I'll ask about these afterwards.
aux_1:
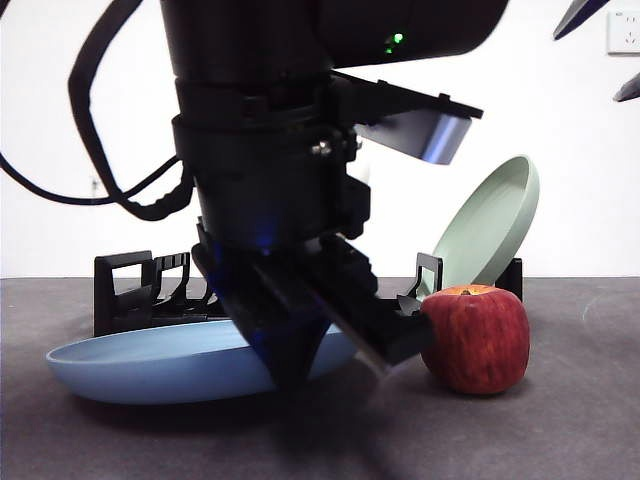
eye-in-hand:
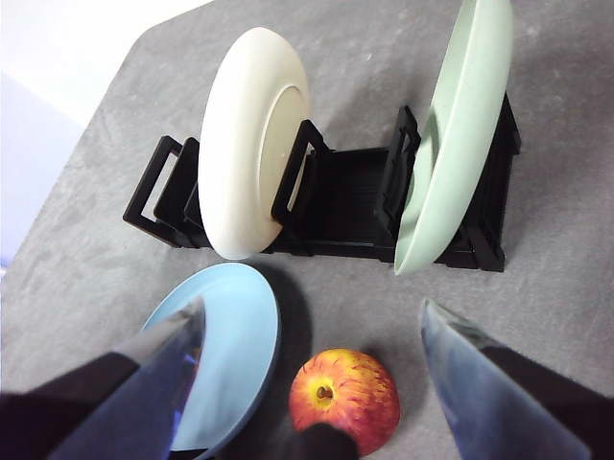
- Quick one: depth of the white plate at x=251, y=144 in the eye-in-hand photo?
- About 12 inches.
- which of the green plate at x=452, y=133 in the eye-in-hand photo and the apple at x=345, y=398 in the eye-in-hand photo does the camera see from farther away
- The apple.
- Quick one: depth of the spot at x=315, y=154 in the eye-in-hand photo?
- About 18 inches.
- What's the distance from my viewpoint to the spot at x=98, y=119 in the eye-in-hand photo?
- About 35 inches.
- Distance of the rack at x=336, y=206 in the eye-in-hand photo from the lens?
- About 17 inches.
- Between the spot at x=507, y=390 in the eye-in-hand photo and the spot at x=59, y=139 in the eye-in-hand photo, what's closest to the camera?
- The spot at x=507, y=390 in the eye-in-hand photo.
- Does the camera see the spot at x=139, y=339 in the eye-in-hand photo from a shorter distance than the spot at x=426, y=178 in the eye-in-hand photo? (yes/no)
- Yes.
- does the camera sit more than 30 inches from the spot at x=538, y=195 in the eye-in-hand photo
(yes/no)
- No.
